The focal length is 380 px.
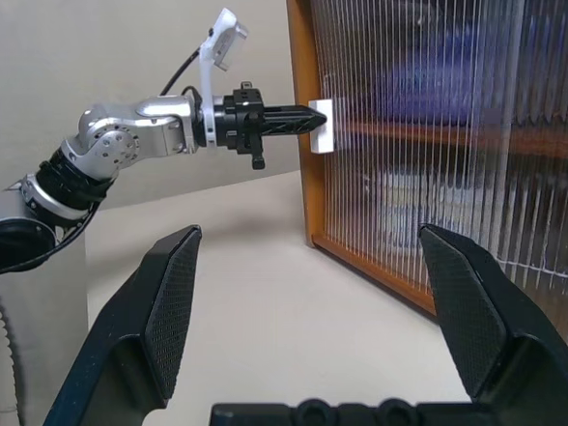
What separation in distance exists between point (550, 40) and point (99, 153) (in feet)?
1.15

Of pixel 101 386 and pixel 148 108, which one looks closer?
pixel 101 386

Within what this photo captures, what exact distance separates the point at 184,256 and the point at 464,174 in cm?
24.0

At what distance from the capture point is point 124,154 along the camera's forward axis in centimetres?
36.3

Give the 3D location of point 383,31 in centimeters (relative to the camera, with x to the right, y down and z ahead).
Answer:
(8.1, -14.8, 31.1)

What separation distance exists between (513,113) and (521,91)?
0.044 ft

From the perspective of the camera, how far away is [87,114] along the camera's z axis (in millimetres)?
348

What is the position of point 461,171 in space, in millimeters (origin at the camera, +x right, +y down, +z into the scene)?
(128, -30, 276)

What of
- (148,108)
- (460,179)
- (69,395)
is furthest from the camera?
(148,108)

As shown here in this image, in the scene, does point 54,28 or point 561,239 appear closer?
point 561,239

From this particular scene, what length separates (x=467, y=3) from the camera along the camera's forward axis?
243 mm

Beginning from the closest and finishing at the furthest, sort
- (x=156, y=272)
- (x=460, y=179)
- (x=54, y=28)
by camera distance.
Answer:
(x=156, y=272) → (x=460, y=179) → (x=54, y=28)

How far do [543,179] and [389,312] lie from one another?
0.18 m

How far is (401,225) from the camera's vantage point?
0.35m

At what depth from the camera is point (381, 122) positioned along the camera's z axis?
33.9cm

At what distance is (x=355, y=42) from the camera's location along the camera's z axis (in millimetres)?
344

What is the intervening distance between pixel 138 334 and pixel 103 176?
35.0 centimetres

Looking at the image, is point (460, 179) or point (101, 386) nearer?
point (101, 386)

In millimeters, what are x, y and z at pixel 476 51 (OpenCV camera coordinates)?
(124, -104, 245)

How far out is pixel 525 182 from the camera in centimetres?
23.8

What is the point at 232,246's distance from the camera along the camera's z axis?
52.5 cm

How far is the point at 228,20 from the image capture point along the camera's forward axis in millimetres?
323

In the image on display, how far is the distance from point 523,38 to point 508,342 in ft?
0.72
